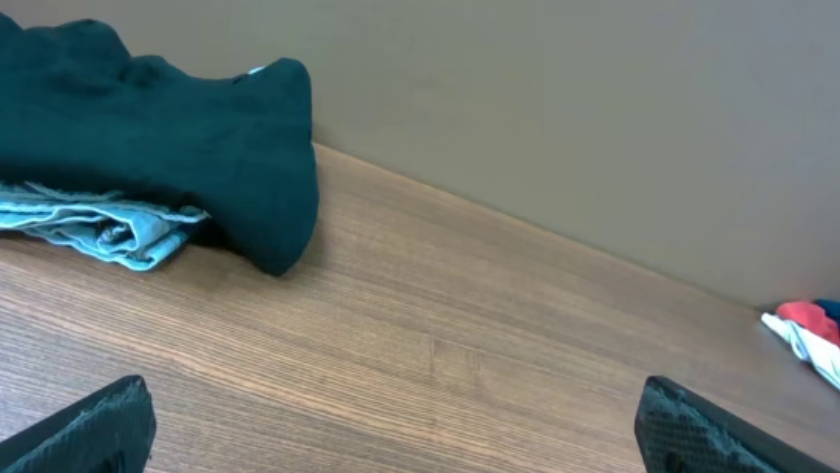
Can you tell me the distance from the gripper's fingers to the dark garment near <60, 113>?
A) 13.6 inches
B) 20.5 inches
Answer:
A
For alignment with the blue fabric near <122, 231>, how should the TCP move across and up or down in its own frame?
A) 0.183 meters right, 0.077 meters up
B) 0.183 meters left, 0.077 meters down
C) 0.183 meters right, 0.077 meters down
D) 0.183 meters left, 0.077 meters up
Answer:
B
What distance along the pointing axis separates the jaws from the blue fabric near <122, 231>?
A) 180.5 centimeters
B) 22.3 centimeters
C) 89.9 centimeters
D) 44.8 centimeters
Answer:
B
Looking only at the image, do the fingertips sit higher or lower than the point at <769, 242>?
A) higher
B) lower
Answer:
B
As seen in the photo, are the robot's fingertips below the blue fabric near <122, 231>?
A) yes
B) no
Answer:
A
